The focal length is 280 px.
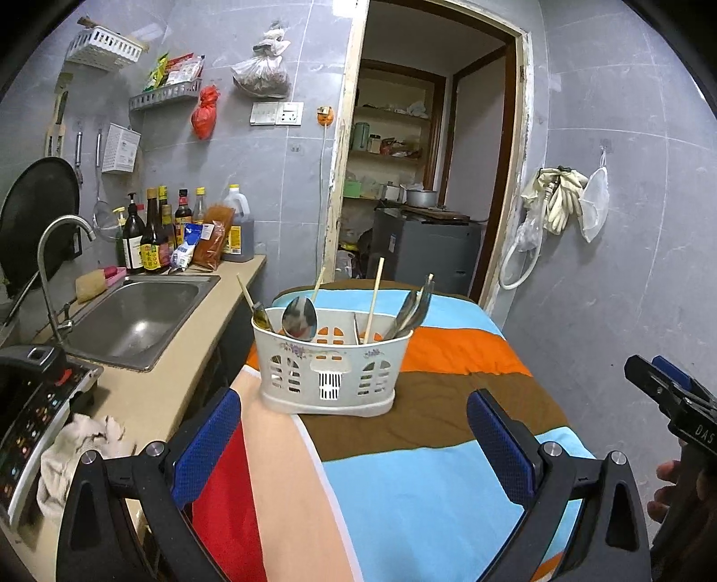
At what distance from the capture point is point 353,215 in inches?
85.46

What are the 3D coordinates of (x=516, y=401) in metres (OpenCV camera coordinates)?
(0.272, 0.151, 0.389)

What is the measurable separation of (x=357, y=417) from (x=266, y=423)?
120 mm

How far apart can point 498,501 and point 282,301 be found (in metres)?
0.571

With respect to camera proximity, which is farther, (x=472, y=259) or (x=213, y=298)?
(x=472, y=259)

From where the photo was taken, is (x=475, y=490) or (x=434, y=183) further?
(x=434, y=183)

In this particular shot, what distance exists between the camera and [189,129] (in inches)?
26.47

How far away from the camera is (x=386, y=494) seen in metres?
0.243

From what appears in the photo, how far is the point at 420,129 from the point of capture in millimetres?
1905

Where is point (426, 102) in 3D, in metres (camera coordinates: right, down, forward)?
(0.601, -1.746, 1.750)

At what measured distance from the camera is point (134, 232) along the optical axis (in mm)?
622

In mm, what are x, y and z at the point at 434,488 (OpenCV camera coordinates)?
(88, 193, 248)

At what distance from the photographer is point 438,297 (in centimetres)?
71.2

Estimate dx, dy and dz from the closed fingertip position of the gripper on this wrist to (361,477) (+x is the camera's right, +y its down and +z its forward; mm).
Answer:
(8, 144, 131)

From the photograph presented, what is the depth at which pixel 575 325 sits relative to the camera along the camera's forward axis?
73.9 centimetres

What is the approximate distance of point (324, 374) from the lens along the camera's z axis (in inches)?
12.16

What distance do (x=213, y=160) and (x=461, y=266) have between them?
4.334 ft

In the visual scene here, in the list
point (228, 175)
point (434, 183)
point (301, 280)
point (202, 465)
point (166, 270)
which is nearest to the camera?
point (202, 465)

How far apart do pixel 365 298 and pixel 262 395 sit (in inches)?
14.57

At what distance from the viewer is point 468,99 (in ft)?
4.506

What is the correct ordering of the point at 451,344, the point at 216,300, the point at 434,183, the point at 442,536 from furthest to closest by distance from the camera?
1. the point at 434,183
2. the point at 216,300
3. the point at 451,344
4. the point at 442,536

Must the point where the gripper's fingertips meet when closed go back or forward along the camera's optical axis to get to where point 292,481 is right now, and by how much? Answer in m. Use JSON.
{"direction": "forward", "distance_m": 0.118}

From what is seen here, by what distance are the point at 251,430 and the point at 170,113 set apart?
3.472 feet

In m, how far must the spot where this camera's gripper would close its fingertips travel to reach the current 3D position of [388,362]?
0.196

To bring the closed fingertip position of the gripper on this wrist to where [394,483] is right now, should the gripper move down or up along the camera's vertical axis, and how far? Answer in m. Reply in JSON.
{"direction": "down", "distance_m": 0.150}

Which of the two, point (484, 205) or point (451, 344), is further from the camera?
point (484, 205)

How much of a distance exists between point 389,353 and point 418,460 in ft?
0.442
